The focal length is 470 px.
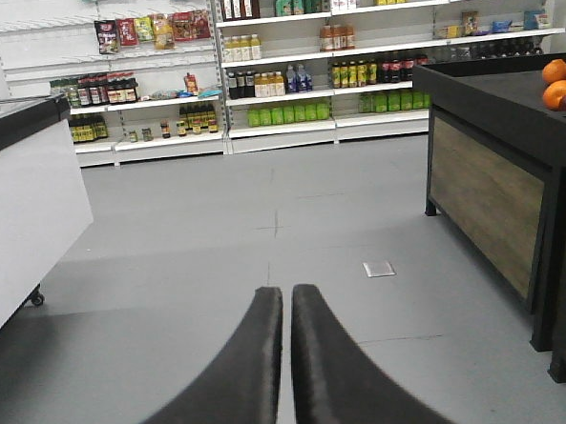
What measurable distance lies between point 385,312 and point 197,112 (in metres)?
2.881

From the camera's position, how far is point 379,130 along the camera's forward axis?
3969mm

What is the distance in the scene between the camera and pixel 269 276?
6.735ft

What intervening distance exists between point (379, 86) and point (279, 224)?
1.933m

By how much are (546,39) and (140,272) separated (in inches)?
149.92

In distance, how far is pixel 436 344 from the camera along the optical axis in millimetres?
1551

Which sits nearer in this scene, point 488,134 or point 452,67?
point 488,134

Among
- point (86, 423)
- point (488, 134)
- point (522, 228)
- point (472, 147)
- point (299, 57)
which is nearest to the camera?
point (86, 423)

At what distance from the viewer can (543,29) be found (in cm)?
383.1

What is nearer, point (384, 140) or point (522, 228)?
point (522, 228)

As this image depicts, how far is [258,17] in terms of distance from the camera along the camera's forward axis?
3.854m

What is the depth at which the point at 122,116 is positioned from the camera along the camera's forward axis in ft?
13.694

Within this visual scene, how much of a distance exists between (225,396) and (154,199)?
316.5 centimetres

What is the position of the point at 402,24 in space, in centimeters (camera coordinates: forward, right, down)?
(402.4, 101.4, -160.4)

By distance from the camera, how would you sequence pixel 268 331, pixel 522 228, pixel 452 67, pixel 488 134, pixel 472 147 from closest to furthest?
pixel 268 331 → pixel 522 228 → pixel 488 134 → pixel 472 147 → pixel 452 67

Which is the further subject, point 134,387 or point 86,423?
point 134,387

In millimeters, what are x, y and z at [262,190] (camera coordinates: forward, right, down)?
(3106, -140, -145)

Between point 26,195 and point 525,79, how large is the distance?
1956 millimetres

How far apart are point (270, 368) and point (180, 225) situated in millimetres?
2655

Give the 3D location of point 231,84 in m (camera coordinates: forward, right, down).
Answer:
(3.954, -0.435, -1.075)

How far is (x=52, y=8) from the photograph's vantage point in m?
3.917

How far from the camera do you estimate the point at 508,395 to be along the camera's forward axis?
4.349 feet

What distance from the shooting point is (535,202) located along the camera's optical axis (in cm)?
138.8
